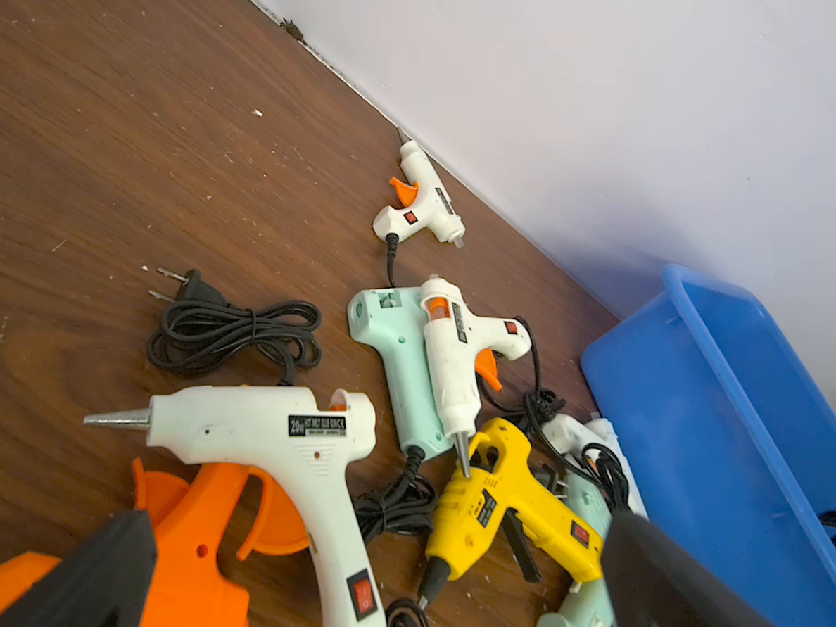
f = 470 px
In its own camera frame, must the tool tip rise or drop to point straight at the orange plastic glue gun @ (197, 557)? Down
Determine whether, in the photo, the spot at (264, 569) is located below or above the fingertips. Below
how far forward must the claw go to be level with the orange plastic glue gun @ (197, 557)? 5.8 cm
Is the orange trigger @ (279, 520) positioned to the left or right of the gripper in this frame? Left
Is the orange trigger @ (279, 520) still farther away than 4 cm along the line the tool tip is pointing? Yes
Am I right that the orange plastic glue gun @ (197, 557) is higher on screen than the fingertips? No
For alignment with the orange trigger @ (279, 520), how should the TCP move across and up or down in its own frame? 3.9 cm to the left and 10.4 cm down
